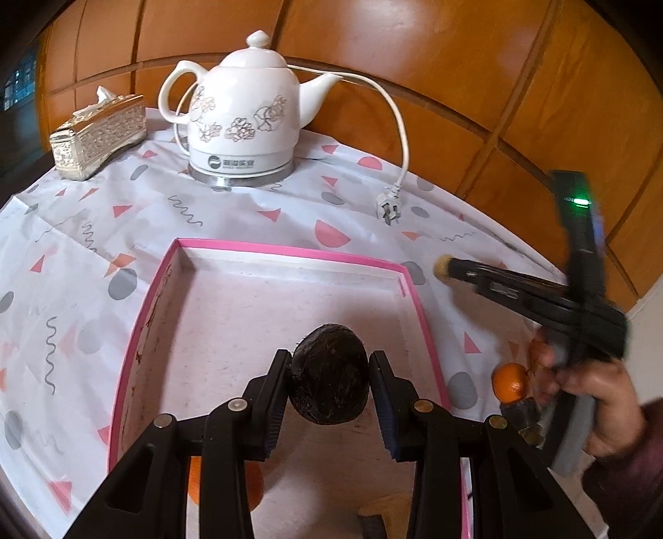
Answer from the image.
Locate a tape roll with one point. The camera can't see the tape roll from here.
The surface at (406, 490) vs the surface at (242, 261), which is nearer the lens? Use a full sentence. Of the surface at (406, 490) and the surface at (242, 261), nearest the camera position is the surface at (406, 490).
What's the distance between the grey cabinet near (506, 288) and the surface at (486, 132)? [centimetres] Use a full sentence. This photo doesn't show any grey cabinet.
If you measured straight from the surface at (509, 292) to the dark round fruit near (329, 379) with a ruler, what would you get? [centimetres] Use a full sentence. The distance of the surface at (509, 292) from the dark round fruit near (329, 379) is about 11.9cm.
What distance is there between the surface at (457, 227) and the surface at (502, 458)? [centimetres] Tell me briefly. Straight-line distance, the surface at (457, 227) to the surface at (502, 458): 37.0cm.
The surface at (535, 360) from the white electric kettle near (245, 121), distance? [centimetres] Use a full sentence. The distance separating the surface at (535, 360) and the white electric kettle near (245, 121) is roughly 43.5cm.
Guess how far the orange fruit near (255, 486) is from the lens. [centimetres] Use a full sentence. Looking through the camera, the orange fruit near (255, 486) is about 8.6cm away.
what is distance of the pink-rimmed box near (290, 251) to the camera
[centimetres] Use a full sentence. The estimated depth of the pink-rimmed box near (290, 251) from the camera is 18.9cm.
